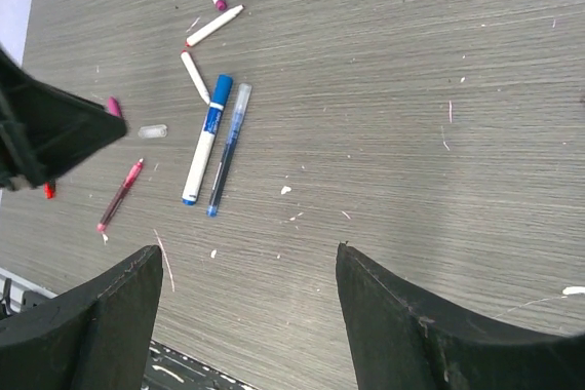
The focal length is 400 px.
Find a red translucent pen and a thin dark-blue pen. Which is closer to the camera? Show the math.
Red translucent pen: at (129, 180), depth ≈ 51.0 cm
Thin dark-blue pen: at (246, 89), depth ≈ 41.4 cm
Depths: 41.4 < 51.0
Answer: thin dark-blue pen
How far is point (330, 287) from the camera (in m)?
0.348
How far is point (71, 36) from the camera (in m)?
0.629
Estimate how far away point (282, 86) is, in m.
0.394
